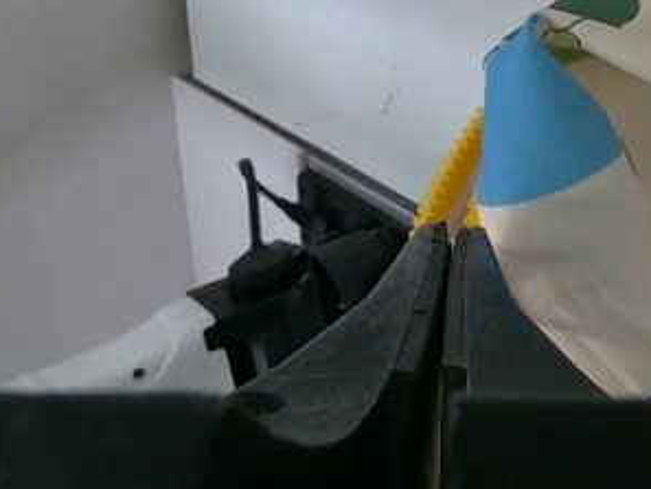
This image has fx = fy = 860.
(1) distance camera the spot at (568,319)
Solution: about 16.5 cm
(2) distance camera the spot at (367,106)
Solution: about 58.5 cm
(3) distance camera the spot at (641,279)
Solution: about 16.4 cm
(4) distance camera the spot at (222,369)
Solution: about 51.6 cm
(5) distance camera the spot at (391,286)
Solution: about 11.3 cm
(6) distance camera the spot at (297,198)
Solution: about 70.0 cm
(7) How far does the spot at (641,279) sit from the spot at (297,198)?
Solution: about 54.3 cm
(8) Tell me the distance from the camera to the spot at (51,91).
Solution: about 72.9 cm
